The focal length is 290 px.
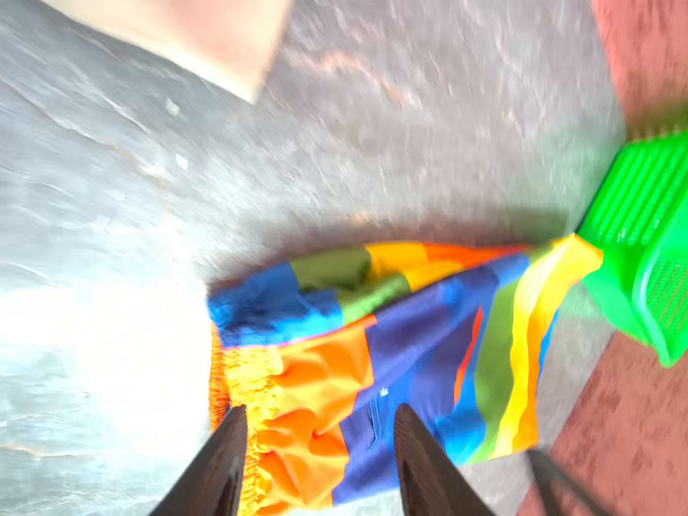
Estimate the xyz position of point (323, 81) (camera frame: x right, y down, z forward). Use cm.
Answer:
(-1.6, -12.1, 21.1)

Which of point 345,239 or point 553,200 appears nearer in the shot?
point 345,239

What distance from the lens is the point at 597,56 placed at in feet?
1.271

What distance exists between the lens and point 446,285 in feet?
0.773

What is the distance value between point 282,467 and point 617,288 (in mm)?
479

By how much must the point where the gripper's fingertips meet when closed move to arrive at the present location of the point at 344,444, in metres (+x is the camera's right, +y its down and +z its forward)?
(0.008, 0.096, 0.151)

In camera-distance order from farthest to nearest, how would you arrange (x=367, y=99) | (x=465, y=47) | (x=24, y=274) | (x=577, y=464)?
(x=577, y=464) > (x=465, y=47) > (x=367, y=99) > (x=24, y=274)

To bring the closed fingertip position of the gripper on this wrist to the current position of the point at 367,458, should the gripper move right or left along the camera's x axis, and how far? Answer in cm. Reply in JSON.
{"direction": "right", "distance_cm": 3.0}

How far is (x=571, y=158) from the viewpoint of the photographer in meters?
0.416

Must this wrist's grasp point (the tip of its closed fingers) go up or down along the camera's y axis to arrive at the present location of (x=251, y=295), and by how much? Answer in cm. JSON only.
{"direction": "up", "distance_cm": 2.5}

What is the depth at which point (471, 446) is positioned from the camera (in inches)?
14.27

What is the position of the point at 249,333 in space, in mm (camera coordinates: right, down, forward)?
(-59, 43, 174)

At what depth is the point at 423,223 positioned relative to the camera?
0.987 feet

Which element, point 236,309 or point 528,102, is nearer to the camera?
point 236,309

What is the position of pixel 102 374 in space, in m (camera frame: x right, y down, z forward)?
(-0.160, 0.072, 0.179)

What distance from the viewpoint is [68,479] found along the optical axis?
18.3 cm

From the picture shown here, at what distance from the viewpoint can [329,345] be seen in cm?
19.8

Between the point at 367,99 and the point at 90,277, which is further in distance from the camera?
the point at 367,99

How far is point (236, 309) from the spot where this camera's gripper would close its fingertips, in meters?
0.121

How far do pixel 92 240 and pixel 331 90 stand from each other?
18.5 centimetres

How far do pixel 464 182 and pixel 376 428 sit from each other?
0.244 metres

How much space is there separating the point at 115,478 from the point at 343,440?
0.566 ft

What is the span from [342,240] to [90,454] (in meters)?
0.233

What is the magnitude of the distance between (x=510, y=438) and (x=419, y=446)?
41.5cm

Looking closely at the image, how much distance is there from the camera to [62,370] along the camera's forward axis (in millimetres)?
167

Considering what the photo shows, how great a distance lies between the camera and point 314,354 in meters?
0.198

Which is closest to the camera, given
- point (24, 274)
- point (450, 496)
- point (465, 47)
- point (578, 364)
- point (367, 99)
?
point (450, 496)
